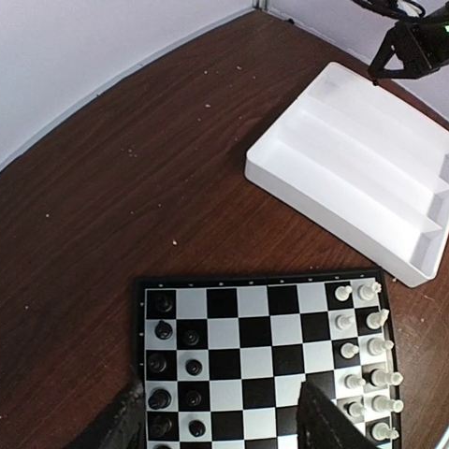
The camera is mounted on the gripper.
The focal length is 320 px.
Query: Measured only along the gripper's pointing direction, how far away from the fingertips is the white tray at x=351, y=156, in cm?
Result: About 36.3cm
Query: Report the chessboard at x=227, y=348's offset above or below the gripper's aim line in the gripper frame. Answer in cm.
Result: 14.0cm down
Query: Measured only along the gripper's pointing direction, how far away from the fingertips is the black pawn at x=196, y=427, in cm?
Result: About 10.0cm
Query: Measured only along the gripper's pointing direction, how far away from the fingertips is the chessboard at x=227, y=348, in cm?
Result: About 16.3cm
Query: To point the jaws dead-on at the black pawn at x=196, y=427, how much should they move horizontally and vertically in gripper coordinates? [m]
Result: 0.023m left, 0.192m down
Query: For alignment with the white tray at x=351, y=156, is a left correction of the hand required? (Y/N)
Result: N
